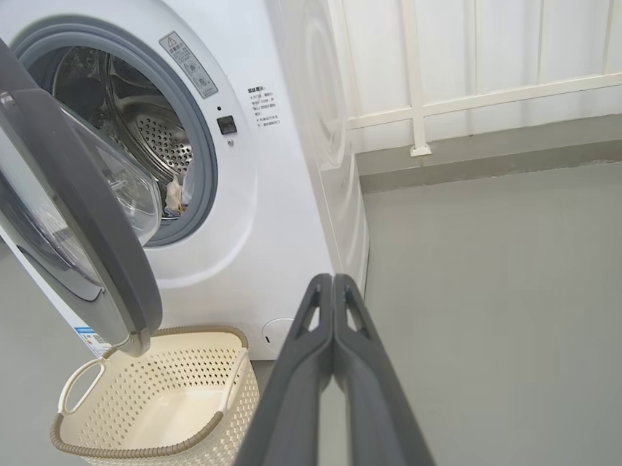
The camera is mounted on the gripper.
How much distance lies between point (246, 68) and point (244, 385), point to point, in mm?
About 438 millimeters
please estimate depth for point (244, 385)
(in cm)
About 53.9 centimeters
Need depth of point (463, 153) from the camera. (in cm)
About 114.9 centimeters
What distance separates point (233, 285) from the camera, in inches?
About 22.6 inches
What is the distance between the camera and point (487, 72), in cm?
About 107.7 centimeters
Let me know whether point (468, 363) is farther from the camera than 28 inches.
No
